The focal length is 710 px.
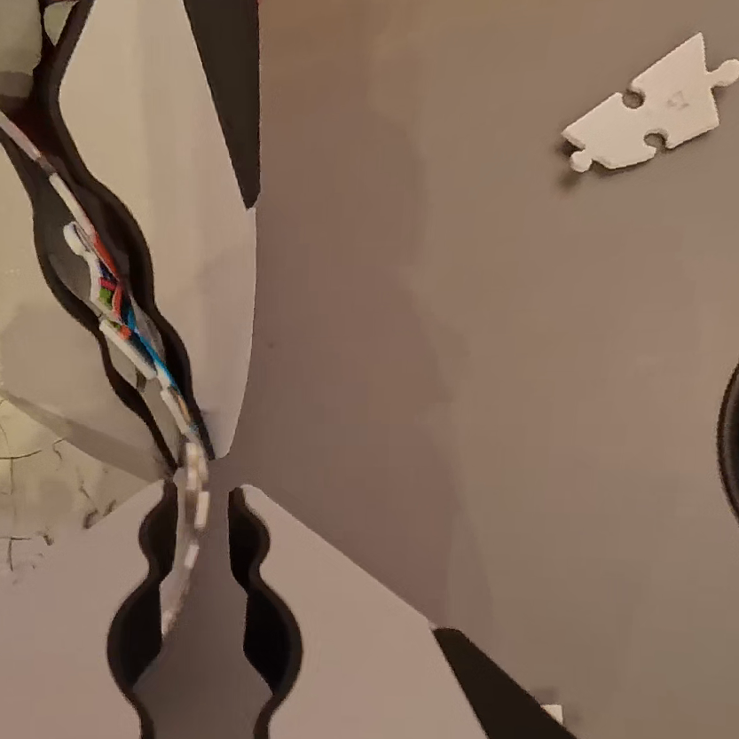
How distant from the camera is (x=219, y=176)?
5.65 inches

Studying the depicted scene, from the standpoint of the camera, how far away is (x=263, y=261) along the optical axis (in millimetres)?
228

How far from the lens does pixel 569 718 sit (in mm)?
181

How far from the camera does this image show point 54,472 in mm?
188

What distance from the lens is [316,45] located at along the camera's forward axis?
25.2 cm

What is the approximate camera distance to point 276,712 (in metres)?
0.075

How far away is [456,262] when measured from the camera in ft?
0.742

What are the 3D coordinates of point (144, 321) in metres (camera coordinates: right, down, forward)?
(-0.046, -0.009, 0.146)

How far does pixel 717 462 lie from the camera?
8.08 inches

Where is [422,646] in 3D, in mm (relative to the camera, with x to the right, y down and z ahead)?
(7, 36, 90)

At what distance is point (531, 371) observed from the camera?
214 mm
